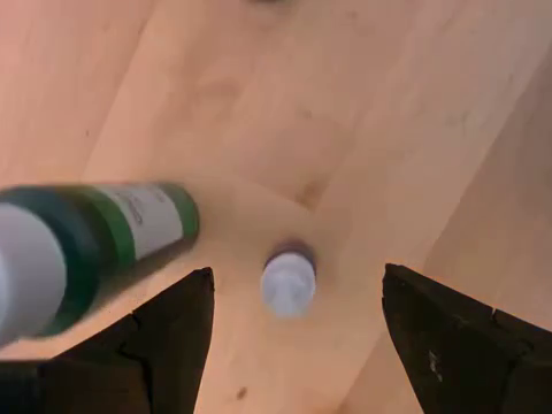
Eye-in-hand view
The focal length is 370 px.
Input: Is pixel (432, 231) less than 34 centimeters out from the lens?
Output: Yep.
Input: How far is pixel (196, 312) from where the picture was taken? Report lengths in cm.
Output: Roughly 8.3 centimeters.
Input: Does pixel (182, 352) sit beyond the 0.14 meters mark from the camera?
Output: Nope.
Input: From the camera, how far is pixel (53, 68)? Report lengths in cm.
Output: Roughly 16.2 centimeters.
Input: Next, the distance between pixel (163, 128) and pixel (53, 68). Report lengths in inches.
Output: Roughly 2.3 inches.
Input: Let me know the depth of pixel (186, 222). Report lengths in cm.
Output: Roughly 14.6 centimeters.
